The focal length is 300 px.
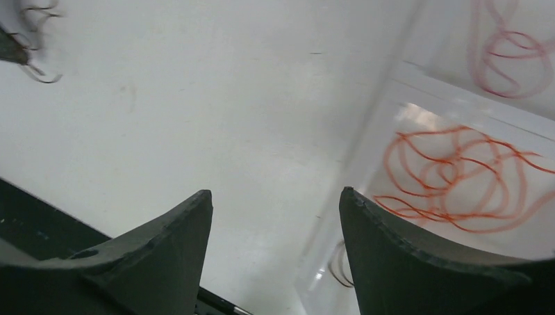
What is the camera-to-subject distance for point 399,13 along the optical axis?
261mm

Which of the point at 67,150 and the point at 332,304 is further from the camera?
the point at 67,150

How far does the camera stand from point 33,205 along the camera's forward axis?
499 millimetres

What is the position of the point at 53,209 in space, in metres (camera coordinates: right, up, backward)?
(-0.368, -0.086, -0.487)

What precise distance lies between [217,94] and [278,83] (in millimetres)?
75

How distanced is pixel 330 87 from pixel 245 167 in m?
0.136

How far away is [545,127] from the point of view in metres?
0.246

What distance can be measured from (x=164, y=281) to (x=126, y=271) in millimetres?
24

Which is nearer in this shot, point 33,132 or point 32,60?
point 32,60

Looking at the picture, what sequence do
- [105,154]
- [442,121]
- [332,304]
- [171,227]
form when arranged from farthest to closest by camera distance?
[105,154] > [332,304] > [442,121] > [171,227]

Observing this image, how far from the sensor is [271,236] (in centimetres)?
37.8

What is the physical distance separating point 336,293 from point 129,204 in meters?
0.313

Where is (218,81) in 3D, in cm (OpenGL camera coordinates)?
(-6.7, 8.5, -33.5)

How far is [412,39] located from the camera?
0.263 m

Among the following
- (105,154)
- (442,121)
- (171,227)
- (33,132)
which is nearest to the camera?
(171,227)

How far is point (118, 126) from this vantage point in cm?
39.7

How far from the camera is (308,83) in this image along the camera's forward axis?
30.5cm

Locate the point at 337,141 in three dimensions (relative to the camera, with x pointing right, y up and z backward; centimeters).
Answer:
(6.3, 1.7, -31.5)

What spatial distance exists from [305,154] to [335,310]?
214 mm

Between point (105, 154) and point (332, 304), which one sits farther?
point (105, 154)

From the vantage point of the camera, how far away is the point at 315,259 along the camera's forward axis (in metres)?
0.370

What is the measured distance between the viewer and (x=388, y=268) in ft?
0.279

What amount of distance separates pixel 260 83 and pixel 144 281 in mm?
271
